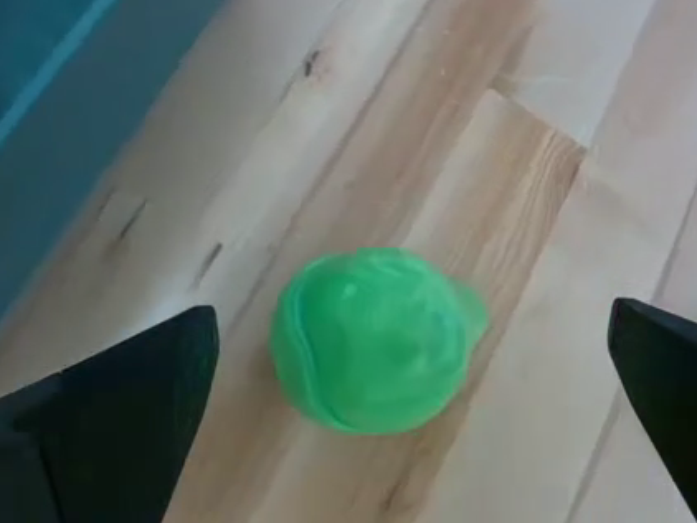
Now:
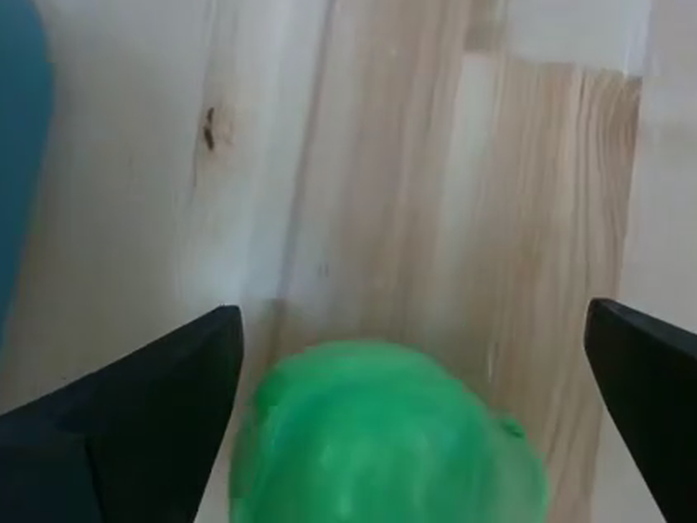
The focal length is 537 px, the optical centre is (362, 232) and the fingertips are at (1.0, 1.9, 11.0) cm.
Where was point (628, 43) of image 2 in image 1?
[587, 122]
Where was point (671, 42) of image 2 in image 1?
[610, 136]
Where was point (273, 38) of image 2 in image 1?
[373, 28]
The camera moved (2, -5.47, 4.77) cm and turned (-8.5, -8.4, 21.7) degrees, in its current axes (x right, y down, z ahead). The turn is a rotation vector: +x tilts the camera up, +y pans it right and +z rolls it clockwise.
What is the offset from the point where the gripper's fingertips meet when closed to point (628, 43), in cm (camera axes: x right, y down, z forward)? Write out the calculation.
In image 1: (587, 122)
Lens distortion: small
Without the rotation = (587, 122) rotated by (8.5, 8.4, -21.7) degrees = (618, -77)
Disparity in y = -77 - 43 = -120 px
Pixels from centre = -77 - 232 = -309 px
Depth = (focal length * move down - pixels from centre * move ahead) / disparity = (537 * (-5.47) - (-309) * 4.77) / (-120) = (-2937.39 - (-1473.93)) / (-120) = -1463.46 / (-120) = 12.2 cm
Right of the camera = (x - centre x) * depth / focal length = (628 - 362) * 12.2 / 537 = 6.0 cm
Down from the camera = (y - centre y) * depth / focal length = (43 - 232) * 12.2 / 537 = -4.3 cm
From the fingertips = (right, down, depth) - fingertips = (6.0, -4.3, 12.2) - (1.0, 1.9, 11.0) = (5.0, -6.2, 1.2) cm
If I closed now, would that point be between the fingertips? no
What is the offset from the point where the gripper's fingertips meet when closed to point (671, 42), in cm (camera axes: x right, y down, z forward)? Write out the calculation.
In image 1: (610, 136)
Lens distortion: small
Without the rotation = (610, 136) rotated by (8.5, 8.4, -21.7) degrees = (650, -73)
Disparity in y = -73 - 42 = -115 px
Pixels from centre = -73 - 232 = -305 px
Depth = (focal length * move down - pixels from centre * move ahead) / disparity = (537 * (-5.47) - (-305) * 4.77) / (-115) = (-2937.39 - (-1454.85)) / (-115) = -1482.54 / (-115) = 12.9 cm
Right of the camera ~ 7.5 cm
Down from the camera ~ -4.7 cm
From the fingertips = (right, down, depth) - fingertips = (7.5, -4.7, 12.9) - (1.0, 1.9, 11.0) = (6.5, -6.6, 1.9) cm
If I closed now, would that point be between the fingertips? no
